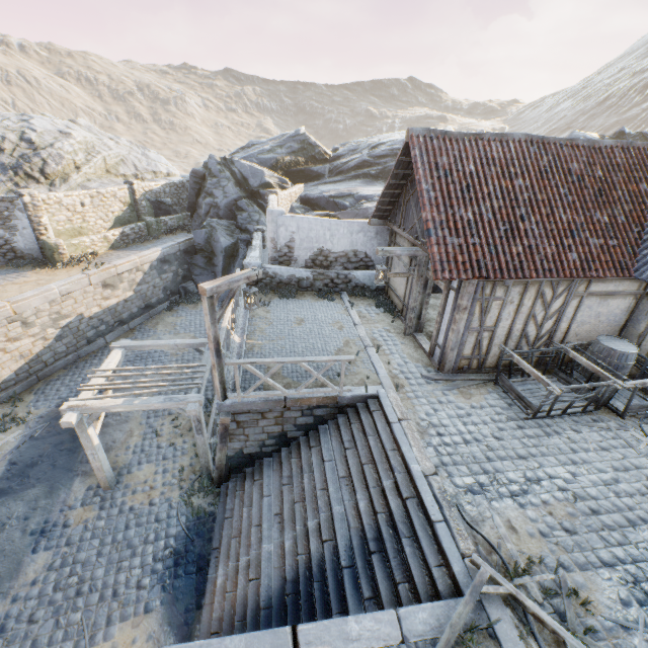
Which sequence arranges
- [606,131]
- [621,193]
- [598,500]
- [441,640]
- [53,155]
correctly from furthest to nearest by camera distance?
[606,131], [53,155], [621,193], [598,500], [441,640]

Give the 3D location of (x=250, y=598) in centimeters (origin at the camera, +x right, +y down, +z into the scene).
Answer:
(-145, 545, 642)

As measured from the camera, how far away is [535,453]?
691cm

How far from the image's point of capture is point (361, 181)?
23906mm

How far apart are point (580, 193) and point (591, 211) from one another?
594mm

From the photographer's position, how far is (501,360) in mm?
8594

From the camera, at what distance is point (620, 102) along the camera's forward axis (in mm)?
74438

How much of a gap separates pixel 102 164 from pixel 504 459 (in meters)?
30.0

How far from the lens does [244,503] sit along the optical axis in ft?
27.2

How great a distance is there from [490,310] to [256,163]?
2206cm

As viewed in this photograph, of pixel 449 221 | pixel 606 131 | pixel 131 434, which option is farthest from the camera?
pixel 606 131

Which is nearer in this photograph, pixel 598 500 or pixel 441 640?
pixel 441 640

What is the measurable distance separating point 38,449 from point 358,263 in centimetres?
1296

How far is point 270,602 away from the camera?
6223 millimetres

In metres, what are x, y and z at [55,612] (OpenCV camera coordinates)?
(-5.67, 6.07, 6.83)

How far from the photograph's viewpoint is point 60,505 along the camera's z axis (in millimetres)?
8781

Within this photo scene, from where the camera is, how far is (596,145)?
9.46 m

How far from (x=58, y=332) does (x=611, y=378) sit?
61.8ft

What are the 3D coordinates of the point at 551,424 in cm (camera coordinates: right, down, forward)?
(538, 238, 766)

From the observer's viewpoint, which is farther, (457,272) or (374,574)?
(457,272)

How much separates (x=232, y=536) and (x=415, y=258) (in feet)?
29.0

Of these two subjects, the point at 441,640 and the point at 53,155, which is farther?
the point at 53,155

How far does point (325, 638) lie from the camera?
4180 mm
